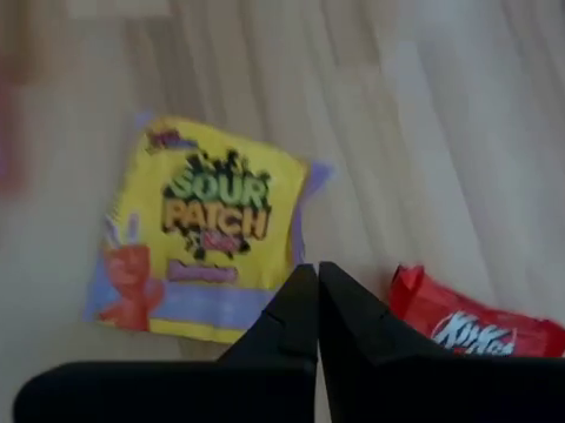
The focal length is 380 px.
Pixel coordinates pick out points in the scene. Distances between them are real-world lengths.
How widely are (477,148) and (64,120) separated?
189mm

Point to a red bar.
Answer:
(479,323)

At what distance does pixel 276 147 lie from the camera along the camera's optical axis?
164 mm

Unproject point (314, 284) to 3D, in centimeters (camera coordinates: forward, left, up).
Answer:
(9.0, -0.7, -1.7)

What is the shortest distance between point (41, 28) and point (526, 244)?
237 millimetres

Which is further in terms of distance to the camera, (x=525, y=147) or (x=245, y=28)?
(x=525, y=147)

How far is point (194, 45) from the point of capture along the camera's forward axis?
0.162 meters

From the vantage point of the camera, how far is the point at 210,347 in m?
0.141

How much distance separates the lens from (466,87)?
0.662ft

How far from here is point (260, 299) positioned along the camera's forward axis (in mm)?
143

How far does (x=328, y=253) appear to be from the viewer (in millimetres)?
162

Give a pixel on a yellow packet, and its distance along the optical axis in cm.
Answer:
[203, 229], 13.9 cm

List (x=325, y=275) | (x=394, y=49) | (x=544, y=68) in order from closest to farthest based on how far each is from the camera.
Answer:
(x=325, y=275) < (x=394, y=49) < (x=544, y=68)

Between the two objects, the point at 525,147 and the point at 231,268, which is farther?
the point at 525,147

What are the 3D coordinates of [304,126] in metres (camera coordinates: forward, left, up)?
(0.170, -0.009, 0.038)

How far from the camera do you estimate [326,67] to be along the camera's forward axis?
17.9cm

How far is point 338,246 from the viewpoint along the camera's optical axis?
164mm

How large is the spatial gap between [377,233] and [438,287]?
0.108ft

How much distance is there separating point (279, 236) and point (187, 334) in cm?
4.9
